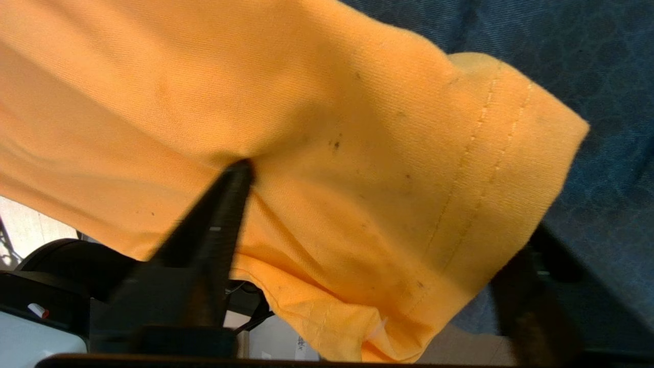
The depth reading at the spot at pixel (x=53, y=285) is 34cm.
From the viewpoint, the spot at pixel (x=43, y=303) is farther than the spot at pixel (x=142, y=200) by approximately 15cm.
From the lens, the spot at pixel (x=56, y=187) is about 18cm away.
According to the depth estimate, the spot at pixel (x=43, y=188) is 18cm from the camera.
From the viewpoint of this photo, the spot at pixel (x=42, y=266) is 40cm away.
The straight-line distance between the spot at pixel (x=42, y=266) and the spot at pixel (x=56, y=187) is 31cm.
